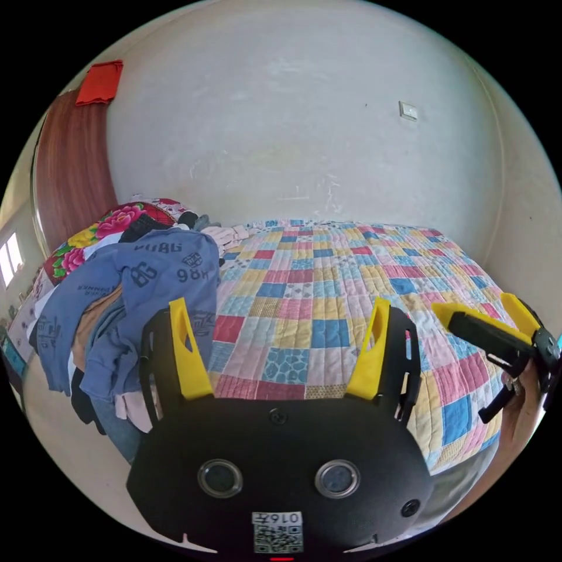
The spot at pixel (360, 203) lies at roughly 739 mm from the camera.
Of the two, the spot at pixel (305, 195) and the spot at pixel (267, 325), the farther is the spot at pixel (305, 195).
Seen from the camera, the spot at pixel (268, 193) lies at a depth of 783 mm.
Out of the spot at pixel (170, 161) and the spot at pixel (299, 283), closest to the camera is the spot at pixel (299, 283).
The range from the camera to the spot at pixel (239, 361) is 270 mm.
